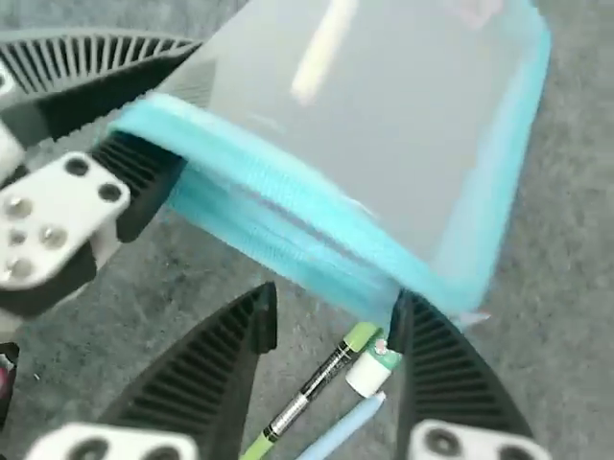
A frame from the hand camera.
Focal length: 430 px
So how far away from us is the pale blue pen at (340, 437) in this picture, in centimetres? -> ~26.7 cm.
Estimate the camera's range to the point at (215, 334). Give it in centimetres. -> ~10.7 cm.
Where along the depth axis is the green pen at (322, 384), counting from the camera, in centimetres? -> ~26.7 cm.
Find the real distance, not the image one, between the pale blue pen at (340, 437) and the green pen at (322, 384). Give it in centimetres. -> ~3.4 cm.
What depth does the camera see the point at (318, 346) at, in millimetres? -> ~266 mm.
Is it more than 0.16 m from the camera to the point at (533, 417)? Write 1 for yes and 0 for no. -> 1
